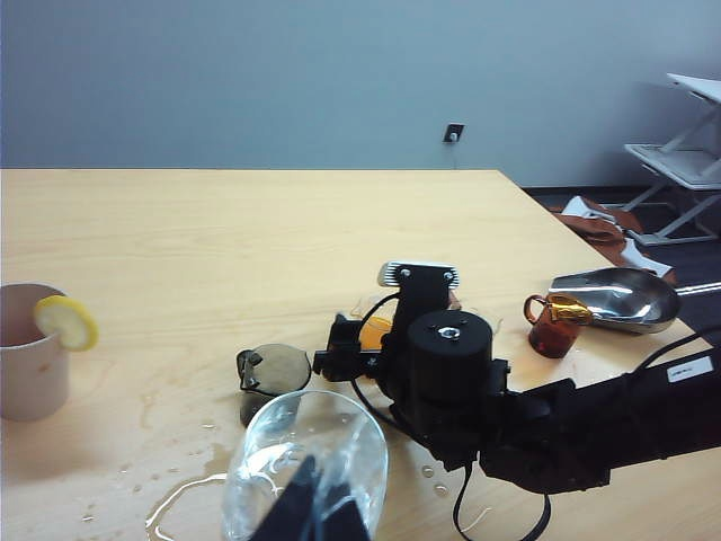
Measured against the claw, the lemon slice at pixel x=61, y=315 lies left.
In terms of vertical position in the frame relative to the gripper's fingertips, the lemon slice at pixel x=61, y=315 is further up.
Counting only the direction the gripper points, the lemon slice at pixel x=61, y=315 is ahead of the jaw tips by 9.5 inches.
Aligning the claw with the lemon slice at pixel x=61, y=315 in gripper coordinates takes 8.4 inches to the left and 5.0 inches down.
